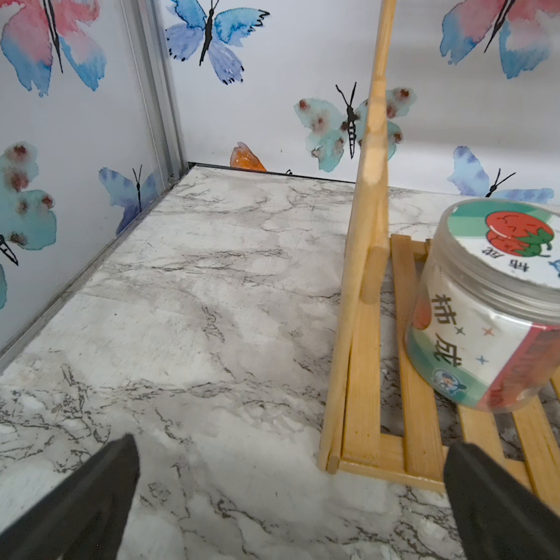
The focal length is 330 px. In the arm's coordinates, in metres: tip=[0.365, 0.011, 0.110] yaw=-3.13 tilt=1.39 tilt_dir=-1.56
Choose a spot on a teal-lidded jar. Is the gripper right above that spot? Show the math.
Teal-lidded jar: pixel (513, 306)
Where the gripper would land: below the image
Gap right in the image ~ 0.099 m
Gap up in the image ~ 0.062 m
Image right, in the arm's axes = (cos(yaw), sin(yaw)) = (cos(-3.13), sin(-3.13)) = (-1.000, -0.012)
Image up, in the arm's axes = (-sin(yaw), cos(yaw)) = (0.012, -1.000)
Move = gap right * image right + gap up * image up = 0.099 * (-1.000, -0.012) + 0.062 * (0.012, -1.000) = (-0.098, -0.063) m
Target = tip + move = (0.365, 0.011) + (-0.098, -0.063) = (0.267, -0.052) m
Length of the move = sqrt((-0.098)**2 + (-0.063)**2) = 0.117 m
Lined up (within 0.02 m)? 0.117 >= 0.02, so no
